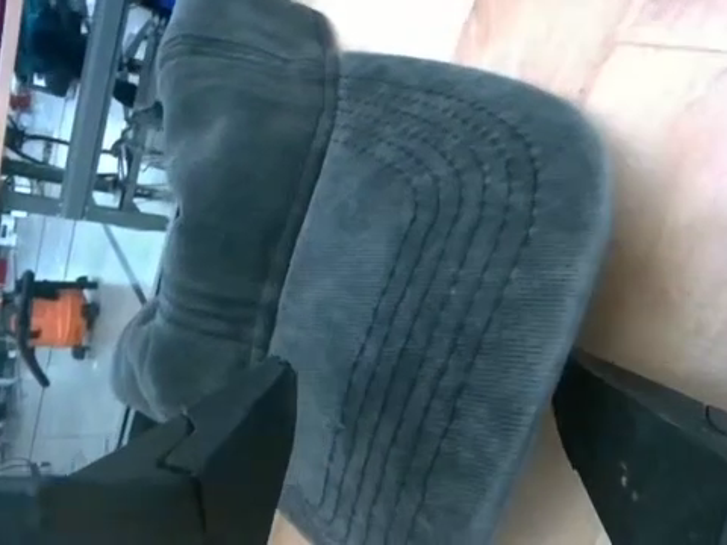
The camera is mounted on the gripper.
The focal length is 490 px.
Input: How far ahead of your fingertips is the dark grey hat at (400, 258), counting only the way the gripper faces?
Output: 0.9 cm
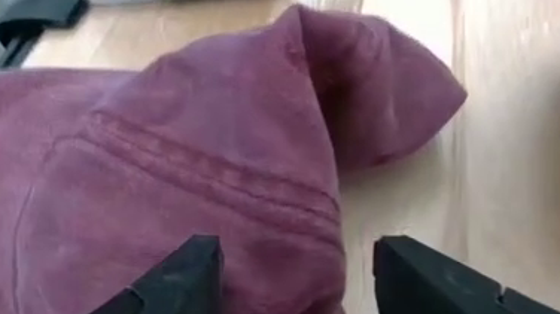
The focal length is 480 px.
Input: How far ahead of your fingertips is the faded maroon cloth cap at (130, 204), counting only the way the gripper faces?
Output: 1.1 cm
